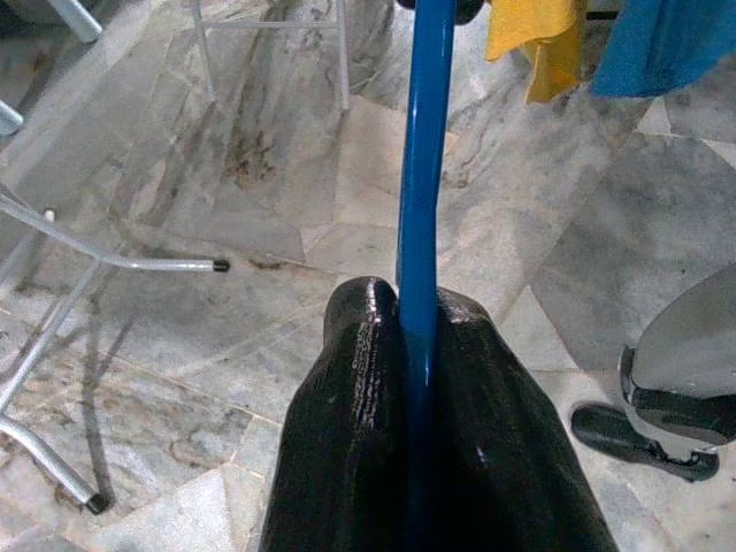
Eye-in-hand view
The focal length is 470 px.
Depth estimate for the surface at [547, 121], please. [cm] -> It's about 104.2 cm away.
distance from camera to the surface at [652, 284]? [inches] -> I'd estimate 32.4 in.
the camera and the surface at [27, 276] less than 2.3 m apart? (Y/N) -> Y
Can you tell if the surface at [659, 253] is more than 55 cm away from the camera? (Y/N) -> Y
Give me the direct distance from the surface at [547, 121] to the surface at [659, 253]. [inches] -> Around 15.2 in, point to point.
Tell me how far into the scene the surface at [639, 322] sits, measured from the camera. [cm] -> It's about 79.1 cm away.
